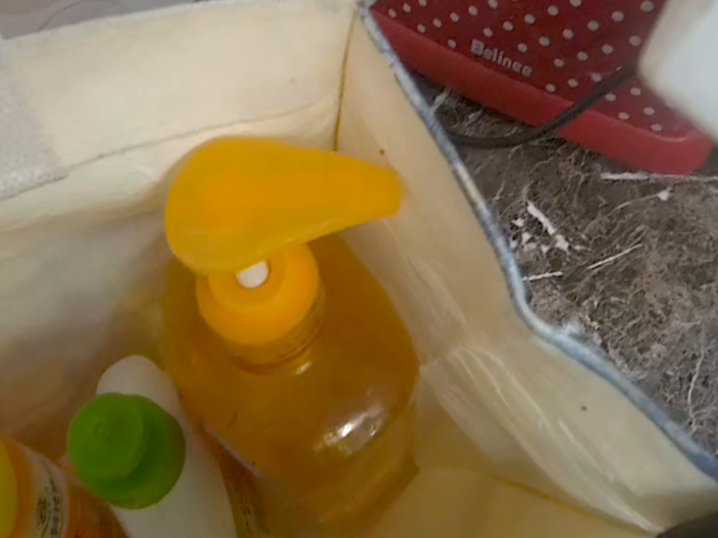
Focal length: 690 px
### In a copy of this image mirrored top-to-bottom, is the green cap located at (127,441) to the right or left of the small orange plastic bottle located at (291,356)?
Left

### Camera's view: is rightward or leftward the way to push the green cap located at (127,441) so it ends up touching the small orange plastic bottle located at (291,356)?
Rightward

### Picture a shutter sliding up over the image from the bottom. Which gets covered first: the green cap located at (127,441) or the small orange plastic bottle located at (291,356)?
The green cap

